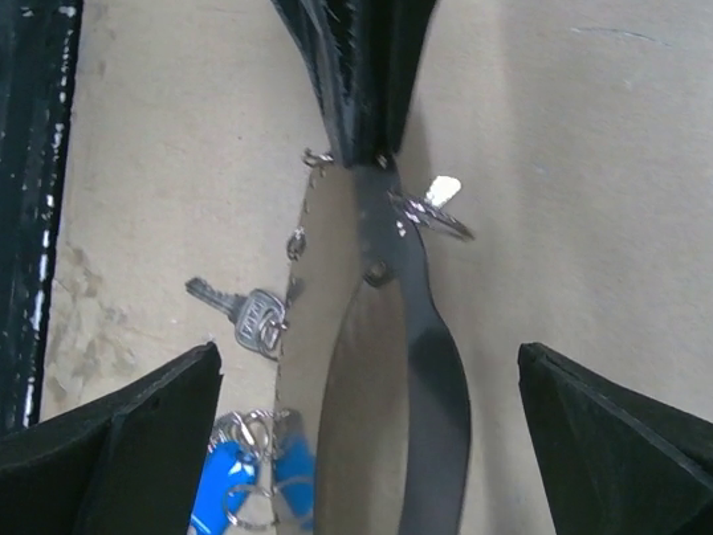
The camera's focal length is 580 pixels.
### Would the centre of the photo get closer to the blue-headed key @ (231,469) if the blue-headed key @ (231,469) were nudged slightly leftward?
No.

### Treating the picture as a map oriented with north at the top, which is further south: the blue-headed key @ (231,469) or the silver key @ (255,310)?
The blue-headed key.

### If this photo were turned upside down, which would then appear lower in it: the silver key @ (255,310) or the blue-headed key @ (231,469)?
The silver key.

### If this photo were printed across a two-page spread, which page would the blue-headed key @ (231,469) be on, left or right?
Left.

